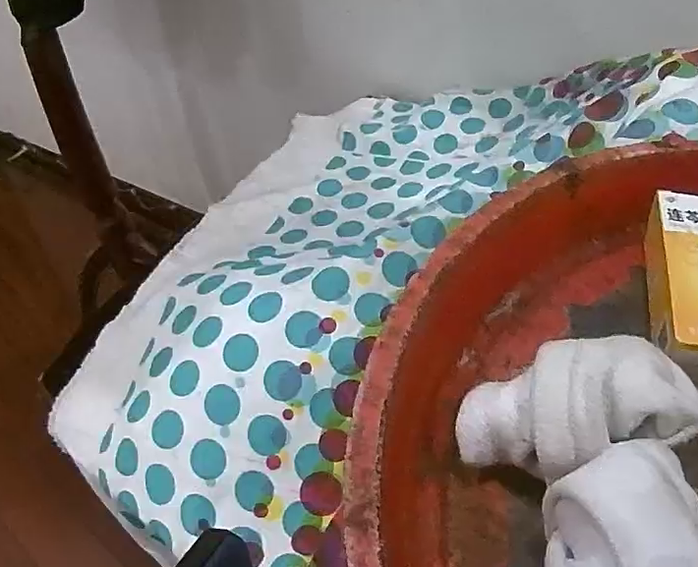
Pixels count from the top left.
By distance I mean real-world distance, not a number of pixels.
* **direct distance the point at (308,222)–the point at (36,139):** 160.8 cm
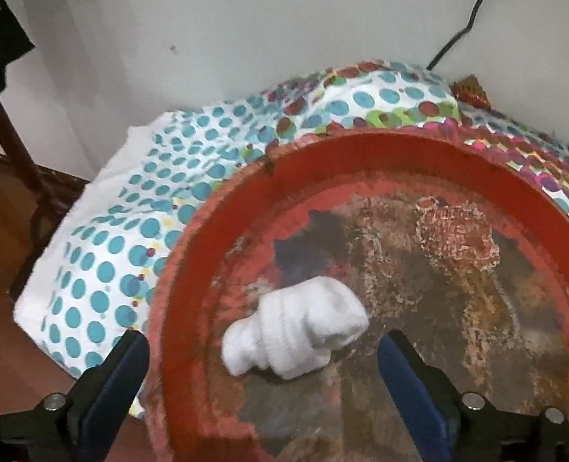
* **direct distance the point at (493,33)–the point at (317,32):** 25.8 cm
